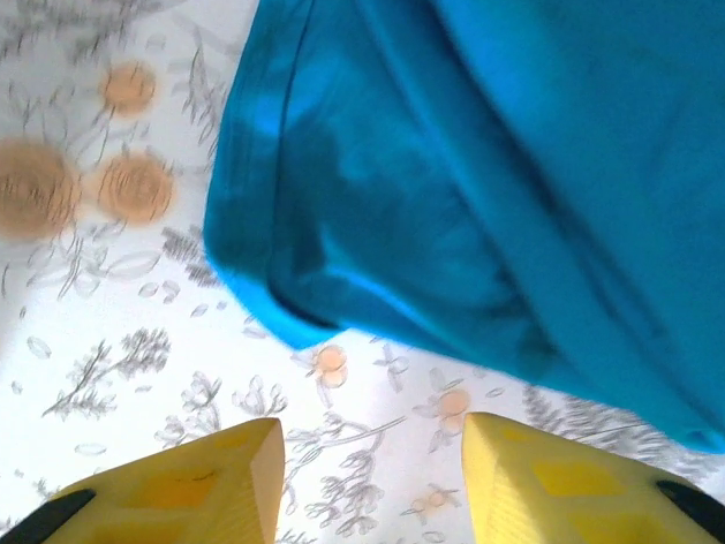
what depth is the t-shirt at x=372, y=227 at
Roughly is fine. 18 centimeters
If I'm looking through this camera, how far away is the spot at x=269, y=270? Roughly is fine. 17 centimeters
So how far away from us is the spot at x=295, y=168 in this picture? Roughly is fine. 18 centimeters
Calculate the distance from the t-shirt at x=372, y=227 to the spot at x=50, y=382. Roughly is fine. 14 centimeters
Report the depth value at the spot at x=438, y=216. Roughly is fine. 18 centimeters
